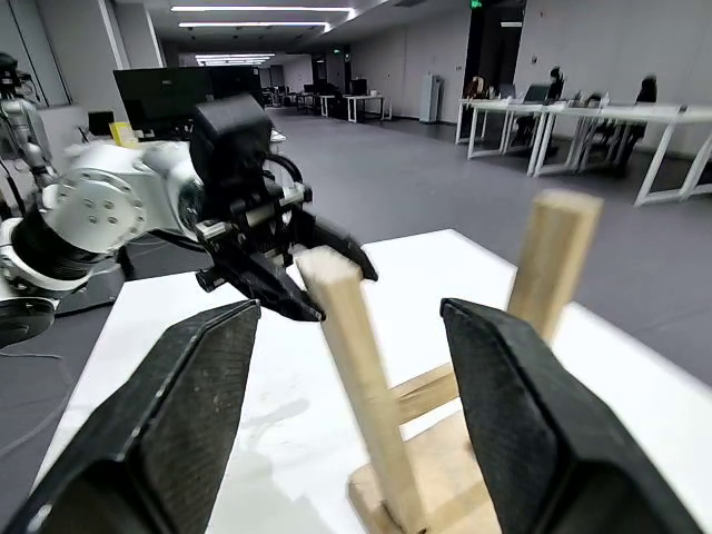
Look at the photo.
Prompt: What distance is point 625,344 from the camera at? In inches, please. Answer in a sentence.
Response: Seen from the camera, point 625,344 lies at a depth of 18.6 inches.

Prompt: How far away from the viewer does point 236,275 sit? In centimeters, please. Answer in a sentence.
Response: The camera is separated from point 236,275 by 21.9 centimeters.

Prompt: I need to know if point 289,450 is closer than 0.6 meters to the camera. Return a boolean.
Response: True

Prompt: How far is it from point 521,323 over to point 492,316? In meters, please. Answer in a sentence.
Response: The 3D distance between point 521,323 and point 492,316 comes to 0.006 meters.

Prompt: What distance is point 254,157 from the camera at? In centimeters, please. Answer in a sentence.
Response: Point 254,157 has a depth from the camera of 21.7 centimeters.

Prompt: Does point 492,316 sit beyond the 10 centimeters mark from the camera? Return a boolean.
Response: False

